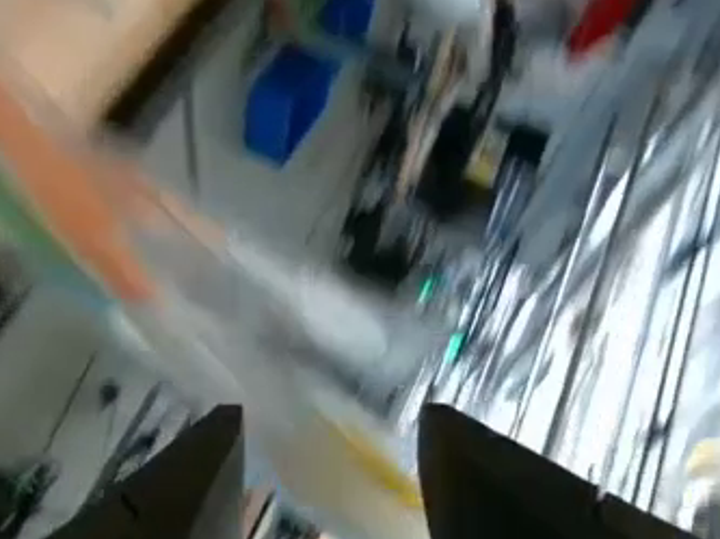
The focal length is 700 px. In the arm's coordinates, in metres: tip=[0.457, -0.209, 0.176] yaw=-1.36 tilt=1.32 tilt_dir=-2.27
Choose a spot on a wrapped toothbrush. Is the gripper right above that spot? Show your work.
Wrapped toothbrush: pixel (33, 211)
Where the gripper would land: left of the picture
Error right in the picture ≈ 0.021 m
Error up in the picture ≈ -0.014 m
Picture right, in the arm's axes = (cos(yaw), sin(yaw)) = (cos(-1.36), sin(-1.36)) = (0.209, -0.978)
Picture up, in the arm's axes = (-sin(yaw), cos(yaw)) = (0.978, 0.209)
Move = error right * picture right + error up * picture up = 0.021 * (0.209, -0.978) + (-0.014) * (0.978, 0.209) = (-0.009, -0.023) m
Target = tip + move = (0.457, -0.209) + (-0.009, -0.023) = (0.448, -0.232) m
Length of the move = sqrt((-0.009)^2 + (-0.023)^2) = 0.025 m
Lined up (within 0.02 m)? 0.025 >= 0.02, so no
